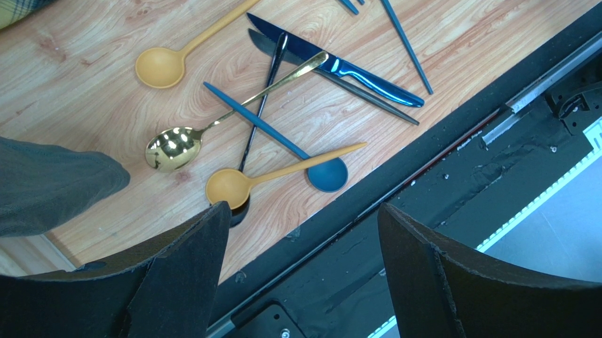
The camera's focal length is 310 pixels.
The left-right offset of the shiny gold spoon seen at 174,147 with respect to the end effector is 12.3 centimeters left.
The distance between the lens and the matte yellow spoon seen at 160,62 is 29.5 centimeters.
The left/right gap between the gripper fingers and the matte yellow spoon seen at 160,62 measures 14.2 centimeters left.
The approach depth from the fingertips to the iridescent blue knife seen at 299,47 is about 22.8 centimeters.
The fingertips would come level with the shiny gold spoon seen at 174,147 after a forward move of 12.0 centimeters.
Seen from the wrist camera, the iridescent blue knife seen at 299,47 is offset from the fingertips by 0.7 centimeters left.
For alignment with the dark grey knife seen at 262,42, the direction of travel is left.
Depth-wise, along the approach, the dark grey knife seen at 262,42 lies in front of the fingers by 22.7 centimeters.
